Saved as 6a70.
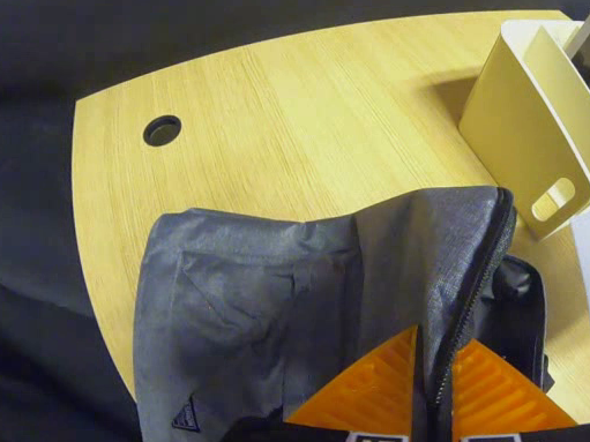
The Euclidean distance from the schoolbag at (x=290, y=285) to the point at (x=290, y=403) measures 12.9 cm.
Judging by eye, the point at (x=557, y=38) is 33.2 cm from the camera.
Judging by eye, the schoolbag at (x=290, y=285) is 35.7 cm from the camera.
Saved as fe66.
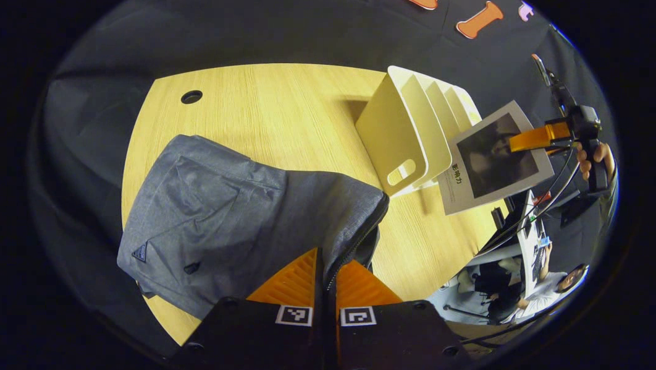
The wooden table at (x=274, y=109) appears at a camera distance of 40.8 cm.
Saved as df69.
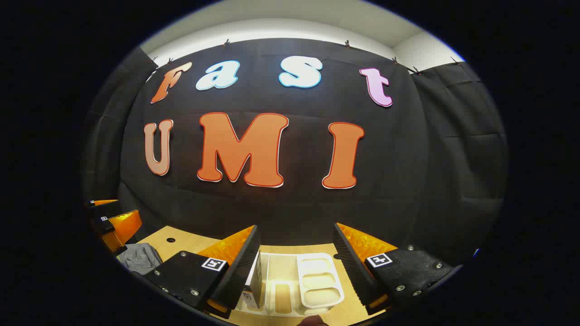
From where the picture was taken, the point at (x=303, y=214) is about 58.5 cm away.
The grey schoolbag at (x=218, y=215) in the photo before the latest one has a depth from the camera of 25.7 cm.
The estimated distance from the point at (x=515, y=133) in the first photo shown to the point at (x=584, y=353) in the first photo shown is 32.4 cm.
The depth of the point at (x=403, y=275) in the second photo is 34.5 cm.
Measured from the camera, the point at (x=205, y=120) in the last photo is 48.3 cm away.
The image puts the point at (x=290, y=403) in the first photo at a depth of 30.4 cm.
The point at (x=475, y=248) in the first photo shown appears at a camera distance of 12.8 cm.
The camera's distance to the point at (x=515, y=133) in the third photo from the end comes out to 35.4 cm.
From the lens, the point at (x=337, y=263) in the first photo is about 36.0 cm away.
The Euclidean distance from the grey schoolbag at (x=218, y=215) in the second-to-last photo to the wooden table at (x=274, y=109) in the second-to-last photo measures 29.3 cm.
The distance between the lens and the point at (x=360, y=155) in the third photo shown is 56.7 cm.
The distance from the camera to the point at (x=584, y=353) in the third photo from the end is 31.7 cm.
